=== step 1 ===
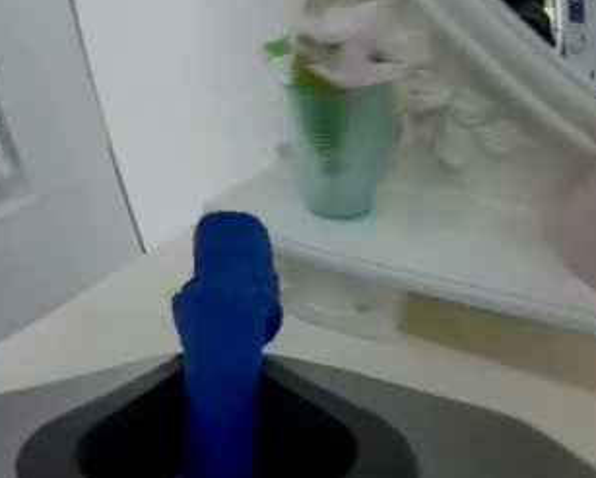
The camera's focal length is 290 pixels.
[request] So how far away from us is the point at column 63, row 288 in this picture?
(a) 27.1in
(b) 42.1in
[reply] (a) 27.1in
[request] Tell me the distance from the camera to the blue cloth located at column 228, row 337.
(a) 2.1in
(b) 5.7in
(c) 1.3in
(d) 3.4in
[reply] (d) 3.4in
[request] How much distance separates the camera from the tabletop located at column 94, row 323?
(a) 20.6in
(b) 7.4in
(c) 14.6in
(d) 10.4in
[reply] (d) 10.4in
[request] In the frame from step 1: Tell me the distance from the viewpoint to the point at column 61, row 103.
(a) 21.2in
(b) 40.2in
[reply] (a) 21.2in
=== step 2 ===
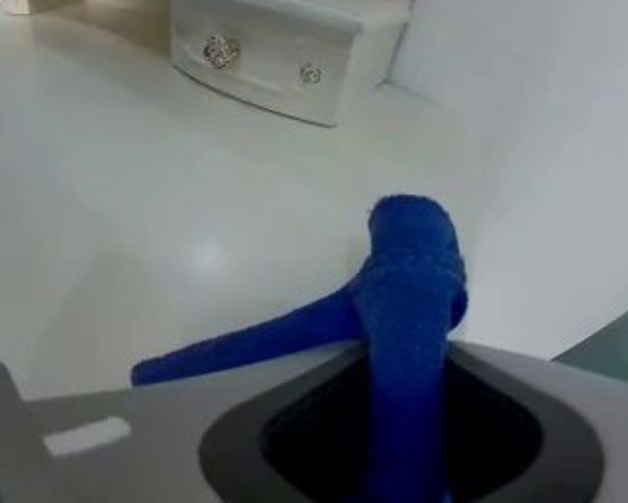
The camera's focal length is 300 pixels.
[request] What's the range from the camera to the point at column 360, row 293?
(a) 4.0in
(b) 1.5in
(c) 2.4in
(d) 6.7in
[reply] (a) 4.0in
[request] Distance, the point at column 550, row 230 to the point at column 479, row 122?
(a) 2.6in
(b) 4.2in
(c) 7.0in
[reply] (c) 7.0in
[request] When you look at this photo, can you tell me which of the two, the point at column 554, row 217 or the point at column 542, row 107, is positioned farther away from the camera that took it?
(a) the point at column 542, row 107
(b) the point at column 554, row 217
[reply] (b) the point at column 554, row 217
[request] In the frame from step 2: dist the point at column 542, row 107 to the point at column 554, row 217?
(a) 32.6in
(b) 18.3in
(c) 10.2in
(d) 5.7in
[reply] (d) 5.7in
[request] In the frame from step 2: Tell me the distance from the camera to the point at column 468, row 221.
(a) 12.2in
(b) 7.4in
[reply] (b) 7.4in
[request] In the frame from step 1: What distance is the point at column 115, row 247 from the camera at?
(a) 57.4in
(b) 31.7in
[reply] (b) 31.7in
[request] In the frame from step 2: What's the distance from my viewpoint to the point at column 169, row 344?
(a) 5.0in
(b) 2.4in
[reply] (a) 5.0in
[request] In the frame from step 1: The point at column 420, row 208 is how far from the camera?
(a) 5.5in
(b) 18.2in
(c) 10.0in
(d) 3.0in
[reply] (c) 10.0in
